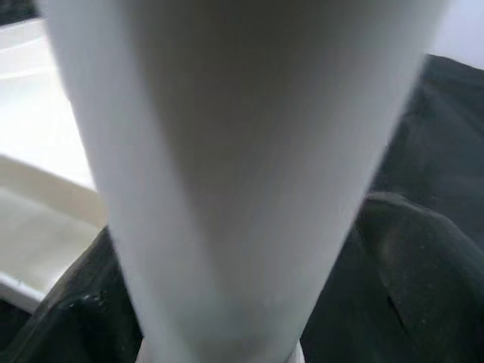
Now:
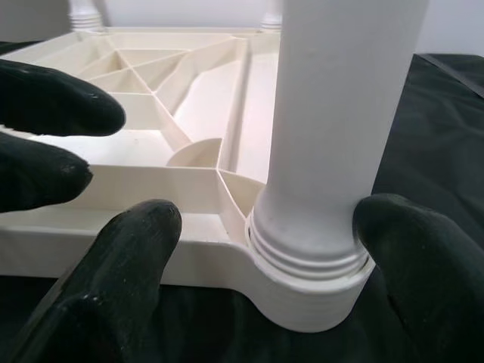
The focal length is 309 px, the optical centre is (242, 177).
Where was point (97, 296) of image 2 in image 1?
on the gripper
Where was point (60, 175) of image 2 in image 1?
out of view
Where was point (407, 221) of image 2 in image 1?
on the gripper
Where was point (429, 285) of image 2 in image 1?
on the gripper
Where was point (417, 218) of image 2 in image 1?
on the gripper
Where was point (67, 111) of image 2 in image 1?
out of view
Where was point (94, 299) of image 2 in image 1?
on the gripper
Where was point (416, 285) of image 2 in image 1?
on the gripper
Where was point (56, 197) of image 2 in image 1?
out of view
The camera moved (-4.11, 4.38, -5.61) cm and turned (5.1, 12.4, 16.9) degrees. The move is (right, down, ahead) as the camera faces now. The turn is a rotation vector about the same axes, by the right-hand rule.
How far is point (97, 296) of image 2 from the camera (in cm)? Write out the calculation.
In image 1: it moves with the camera, so can't triangulate
Depth: about 5.6 cm
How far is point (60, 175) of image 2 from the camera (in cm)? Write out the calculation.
In image 1: out of view, so can't triangulate
Depth: about 9.3 cm
